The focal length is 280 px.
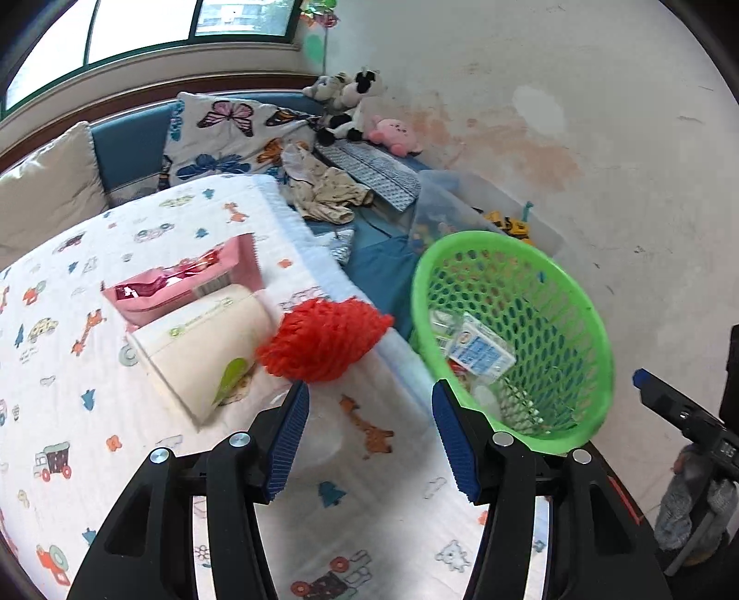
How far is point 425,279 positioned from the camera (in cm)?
25.7

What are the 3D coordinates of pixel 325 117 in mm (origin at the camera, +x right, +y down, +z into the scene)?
(-188, -862, 1015)

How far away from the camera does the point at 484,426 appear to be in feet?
0.273

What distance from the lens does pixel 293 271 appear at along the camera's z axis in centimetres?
26.5

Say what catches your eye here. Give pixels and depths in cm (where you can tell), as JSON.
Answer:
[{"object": "butterfly blanket", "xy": [222, 134], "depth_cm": 72.9}, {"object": "patterned tablecloth", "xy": [93, 393]}, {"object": "green mesh basket", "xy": [568, 296]}, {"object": "cream pack", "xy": [203, 342], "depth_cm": 13.6}, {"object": "red foam net", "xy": [324, 339]}, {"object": "pink packet", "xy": [185, 277], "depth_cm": 15.8}]

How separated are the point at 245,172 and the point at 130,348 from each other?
33.12 inches

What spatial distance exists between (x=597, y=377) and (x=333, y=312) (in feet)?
1.019

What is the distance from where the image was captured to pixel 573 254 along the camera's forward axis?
0.710 meters

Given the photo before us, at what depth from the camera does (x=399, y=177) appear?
34.34 inches

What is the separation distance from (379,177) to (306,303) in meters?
0.872

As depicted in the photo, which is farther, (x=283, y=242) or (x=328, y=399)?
(x=283, y=242)

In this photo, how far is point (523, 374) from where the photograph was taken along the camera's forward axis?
40.1 centimetres

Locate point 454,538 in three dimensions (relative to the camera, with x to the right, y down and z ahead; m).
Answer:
(0.058, 0.152, 0.141)

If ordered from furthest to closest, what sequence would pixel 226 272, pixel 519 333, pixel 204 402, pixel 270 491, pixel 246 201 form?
pixel 519 333
pixel 246 201
pixel 226 272
pixel 204 402
pixel 270 491

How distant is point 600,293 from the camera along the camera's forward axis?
67.4 centimetres

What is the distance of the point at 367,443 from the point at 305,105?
1.272 metres

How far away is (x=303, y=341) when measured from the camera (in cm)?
16.9

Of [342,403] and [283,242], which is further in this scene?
[283,242]
